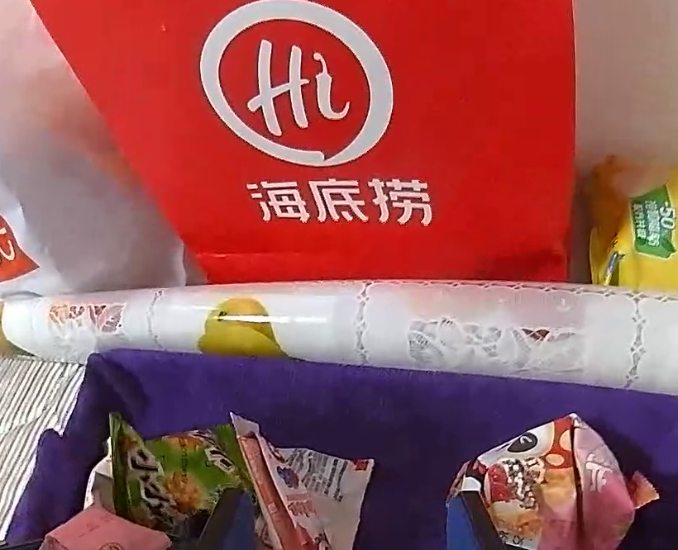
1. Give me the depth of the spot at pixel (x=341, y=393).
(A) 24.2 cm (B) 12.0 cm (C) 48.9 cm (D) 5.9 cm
(A)
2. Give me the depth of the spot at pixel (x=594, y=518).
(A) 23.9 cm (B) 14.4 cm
(B)
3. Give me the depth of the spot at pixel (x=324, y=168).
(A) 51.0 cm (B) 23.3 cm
(B)
